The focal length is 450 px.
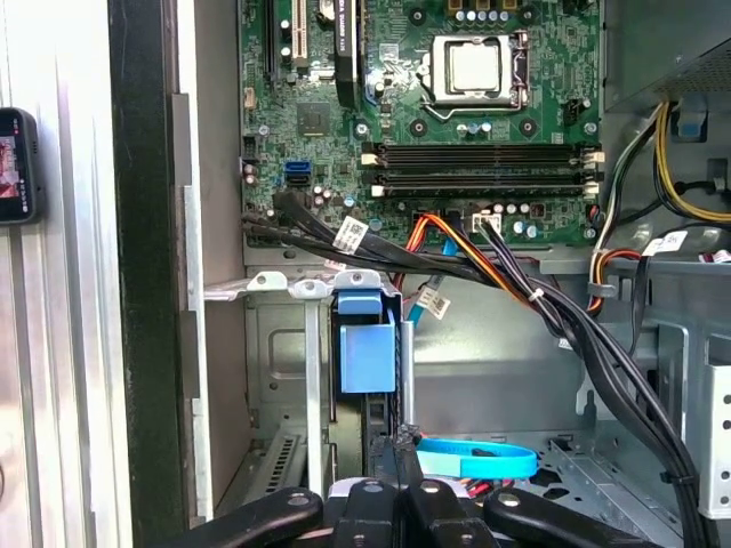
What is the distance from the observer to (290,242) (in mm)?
258

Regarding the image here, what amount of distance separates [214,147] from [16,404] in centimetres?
25.2

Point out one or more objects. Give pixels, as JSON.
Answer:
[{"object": "light-blue flat cable", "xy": [480, 461]}]

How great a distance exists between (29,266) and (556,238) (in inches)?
14.90

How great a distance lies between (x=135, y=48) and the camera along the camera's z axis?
0.149 metres

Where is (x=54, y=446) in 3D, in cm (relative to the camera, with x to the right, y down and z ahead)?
(-23.2, 12.5, 33.2)

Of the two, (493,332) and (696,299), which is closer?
(696,299)

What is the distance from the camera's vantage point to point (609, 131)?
1.049 ft

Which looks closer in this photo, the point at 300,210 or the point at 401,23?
the point at 300,210

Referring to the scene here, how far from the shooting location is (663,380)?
1.050 ft

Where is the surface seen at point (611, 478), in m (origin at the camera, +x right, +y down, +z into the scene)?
(0.158, 0.128, 0.287)

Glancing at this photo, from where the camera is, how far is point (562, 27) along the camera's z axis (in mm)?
305

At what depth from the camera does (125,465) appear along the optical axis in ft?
1.094

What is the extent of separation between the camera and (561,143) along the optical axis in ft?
1.013

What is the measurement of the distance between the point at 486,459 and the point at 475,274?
10.8 cm

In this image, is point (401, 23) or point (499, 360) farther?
point (499, 360)

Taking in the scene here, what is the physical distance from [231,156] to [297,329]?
127 mm

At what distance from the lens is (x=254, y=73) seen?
303 millimetres
